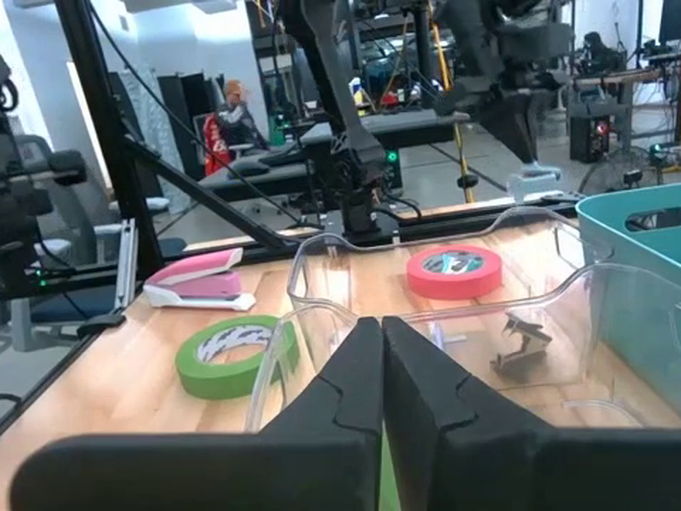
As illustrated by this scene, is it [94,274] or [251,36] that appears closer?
[94,274]

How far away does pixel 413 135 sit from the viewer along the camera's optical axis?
3.846 ft

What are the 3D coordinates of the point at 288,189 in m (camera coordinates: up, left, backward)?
(0.173, 0.137, -1.218)

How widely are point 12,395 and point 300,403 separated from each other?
1.750ft

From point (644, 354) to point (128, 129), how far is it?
70.0cm

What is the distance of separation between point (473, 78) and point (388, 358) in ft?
1.49

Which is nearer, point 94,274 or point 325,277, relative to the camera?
point 325,277

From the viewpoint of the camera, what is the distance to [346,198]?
2.426 feet

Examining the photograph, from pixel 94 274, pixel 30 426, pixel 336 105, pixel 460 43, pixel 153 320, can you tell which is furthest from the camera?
pixel 94 274

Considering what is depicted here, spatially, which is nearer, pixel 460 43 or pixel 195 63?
pixel 460 43

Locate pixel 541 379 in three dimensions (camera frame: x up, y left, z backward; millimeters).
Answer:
(-104, -168, -385)

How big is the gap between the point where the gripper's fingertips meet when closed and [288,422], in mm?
52

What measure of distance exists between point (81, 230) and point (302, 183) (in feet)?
3.92

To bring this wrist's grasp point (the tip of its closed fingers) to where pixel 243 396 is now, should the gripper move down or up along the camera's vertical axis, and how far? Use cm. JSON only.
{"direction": "down", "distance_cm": 11.0}

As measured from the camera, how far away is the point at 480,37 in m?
0.51

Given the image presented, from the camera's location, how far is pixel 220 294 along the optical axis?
612 millimetres

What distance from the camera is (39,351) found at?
1.53 meters

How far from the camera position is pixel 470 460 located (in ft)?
0.18

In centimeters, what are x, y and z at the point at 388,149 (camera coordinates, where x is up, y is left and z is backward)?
(27.1, -12.2, -118.9)

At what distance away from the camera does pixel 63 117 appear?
13.442 ft

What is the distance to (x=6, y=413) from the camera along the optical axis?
442 millimetres

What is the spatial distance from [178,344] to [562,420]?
40.9 centimetres

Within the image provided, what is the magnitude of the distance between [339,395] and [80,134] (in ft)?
16.29

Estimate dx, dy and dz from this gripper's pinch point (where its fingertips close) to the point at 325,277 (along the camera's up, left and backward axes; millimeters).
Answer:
(-13, 32, -559)

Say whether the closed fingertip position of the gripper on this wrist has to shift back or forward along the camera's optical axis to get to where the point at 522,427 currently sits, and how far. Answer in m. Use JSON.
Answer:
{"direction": "back", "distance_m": 0.051}

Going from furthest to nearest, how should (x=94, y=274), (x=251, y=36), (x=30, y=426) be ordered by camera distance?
(x=251, y=36) → (x=94, y=274) → (x=30, y=426)

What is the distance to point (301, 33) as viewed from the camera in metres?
0.69
